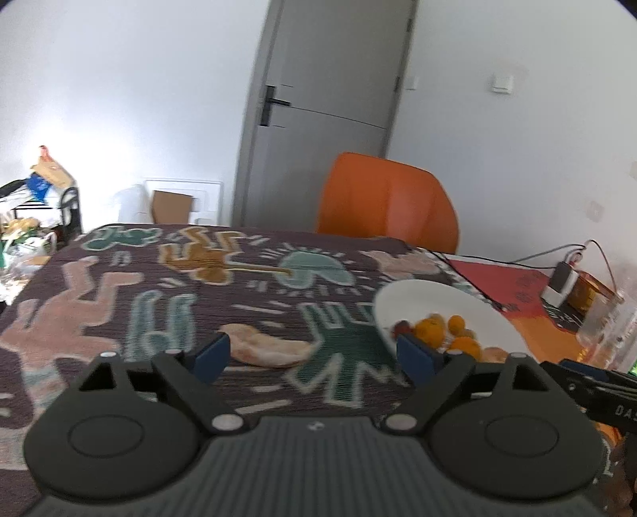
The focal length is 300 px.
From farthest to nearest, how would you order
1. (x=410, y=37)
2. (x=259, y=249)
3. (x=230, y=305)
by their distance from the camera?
(x=410, y=37), (x=259, y=249), (x=230, y=305)

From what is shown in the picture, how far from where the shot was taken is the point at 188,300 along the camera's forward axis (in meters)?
0.31

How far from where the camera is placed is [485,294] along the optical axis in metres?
0.47

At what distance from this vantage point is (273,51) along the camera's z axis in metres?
1.28

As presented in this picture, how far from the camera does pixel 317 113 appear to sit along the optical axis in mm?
1527

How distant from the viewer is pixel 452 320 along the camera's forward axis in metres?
0.33

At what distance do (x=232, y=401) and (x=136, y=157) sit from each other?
5.429 ft

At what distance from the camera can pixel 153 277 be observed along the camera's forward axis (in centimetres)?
32.8

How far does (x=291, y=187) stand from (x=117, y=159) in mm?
1064

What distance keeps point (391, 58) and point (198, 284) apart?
180.4cm

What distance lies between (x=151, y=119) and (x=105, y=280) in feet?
4.72

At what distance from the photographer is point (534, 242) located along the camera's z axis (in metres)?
0.80

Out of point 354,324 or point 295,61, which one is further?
point 295,61

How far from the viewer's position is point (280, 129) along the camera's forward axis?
1520 mm

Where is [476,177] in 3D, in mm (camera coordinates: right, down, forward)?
(666, -366, 1059)

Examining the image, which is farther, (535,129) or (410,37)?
(410,37)

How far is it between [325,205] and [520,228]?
2.331 feet

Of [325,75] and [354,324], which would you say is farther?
[325,75]

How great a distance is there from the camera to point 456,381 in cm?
7.5

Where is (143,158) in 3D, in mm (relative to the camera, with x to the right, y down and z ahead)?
(-965, -602, 1383)

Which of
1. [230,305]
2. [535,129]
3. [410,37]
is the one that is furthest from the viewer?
[410,37]

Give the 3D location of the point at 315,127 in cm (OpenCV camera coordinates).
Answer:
(0.0, -79.2, 156.5)

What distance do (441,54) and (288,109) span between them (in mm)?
907
